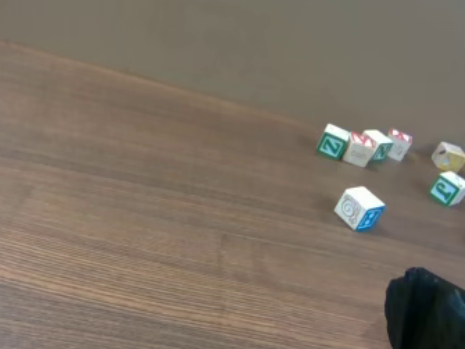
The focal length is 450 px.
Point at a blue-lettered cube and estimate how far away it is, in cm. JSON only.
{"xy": [358, 207], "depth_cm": 43.5}
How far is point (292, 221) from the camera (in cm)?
42.5
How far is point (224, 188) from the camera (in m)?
0.441
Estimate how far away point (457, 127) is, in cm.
65.0
